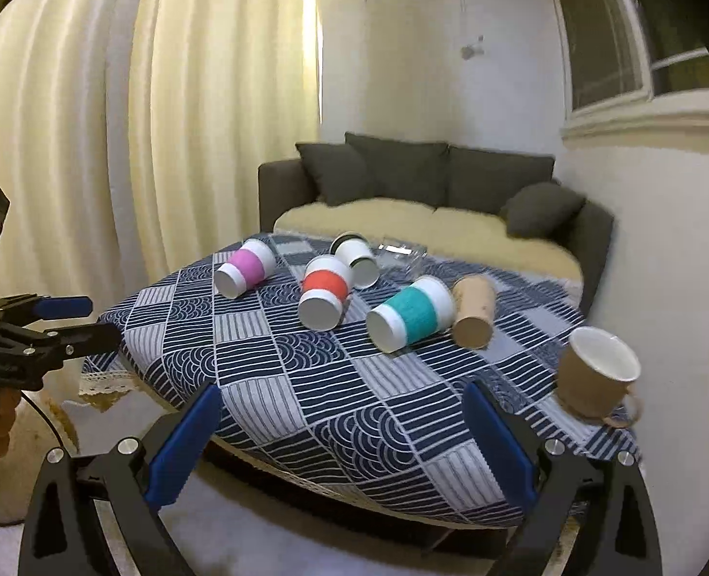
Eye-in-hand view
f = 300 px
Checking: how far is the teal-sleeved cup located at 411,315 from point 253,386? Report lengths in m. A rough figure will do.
0.19 m
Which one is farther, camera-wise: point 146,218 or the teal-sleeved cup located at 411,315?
Point 146,218
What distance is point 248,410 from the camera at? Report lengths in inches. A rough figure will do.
10 in
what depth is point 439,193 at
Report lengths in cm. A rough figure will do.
136 cm
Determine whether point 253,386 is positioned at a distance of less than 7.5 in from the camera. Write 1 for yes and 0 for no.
0
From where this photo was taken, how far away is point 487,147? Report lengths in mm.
1310 mm
